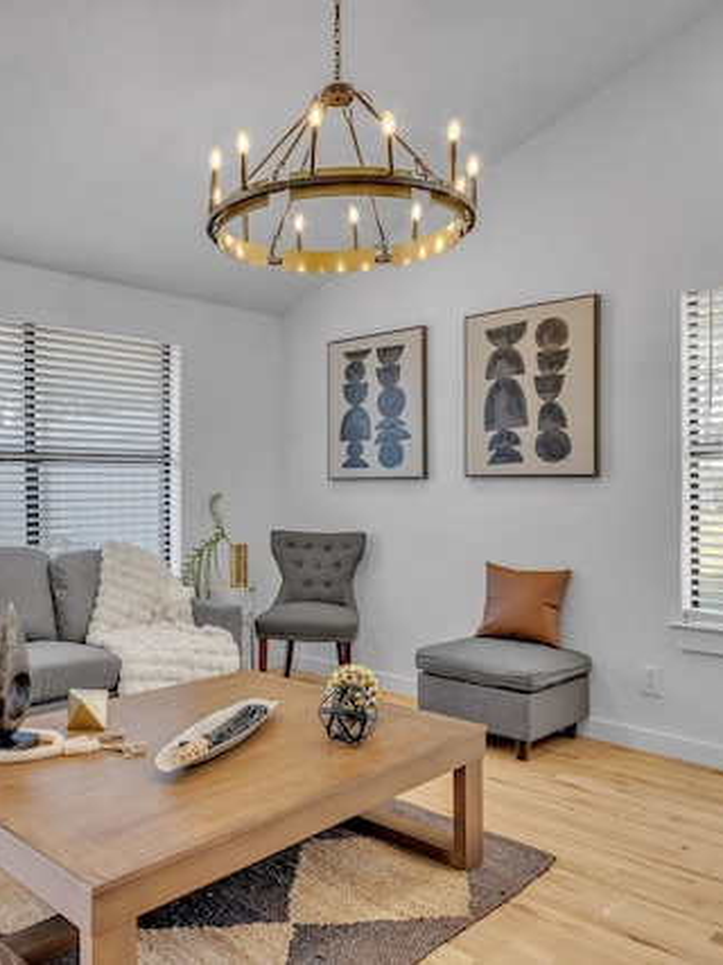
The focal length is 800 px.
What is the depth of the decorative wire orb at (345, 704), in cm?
240.6
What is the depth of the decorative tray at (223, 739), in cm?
233.2
